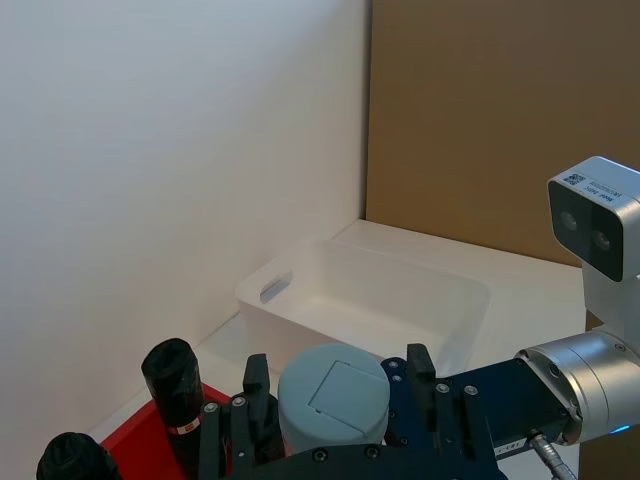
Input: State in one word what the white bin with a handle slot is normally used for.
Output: Storage
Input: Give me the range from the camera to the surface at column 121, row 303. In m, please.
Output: About 0.470 m.
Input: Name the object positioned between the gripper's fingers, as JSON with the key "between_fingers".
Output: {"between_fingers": "round container with a pale blue-grey lid"}
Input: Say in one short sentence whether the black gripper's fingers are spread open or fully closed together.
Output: The gripper's fingers are spread open.
